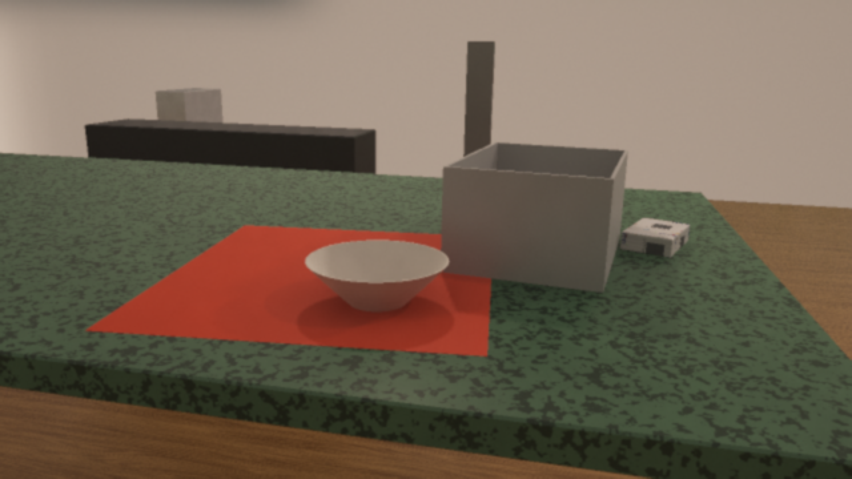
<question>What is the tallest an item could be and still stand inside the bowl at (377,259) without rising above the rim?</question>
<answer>about 1.3 inches</answer>
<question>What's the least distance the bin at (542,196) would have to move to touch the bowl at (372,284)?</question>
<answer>about 1.7 inches</answer>
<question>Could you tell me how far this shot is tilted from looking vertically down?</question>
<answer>about 75 degrees</answer>
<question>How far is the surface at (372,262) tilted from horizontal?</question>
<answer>about 46 degrees</answer>
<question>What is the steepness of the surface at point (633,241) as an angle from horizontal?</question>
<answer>about 89 degrees</answer>
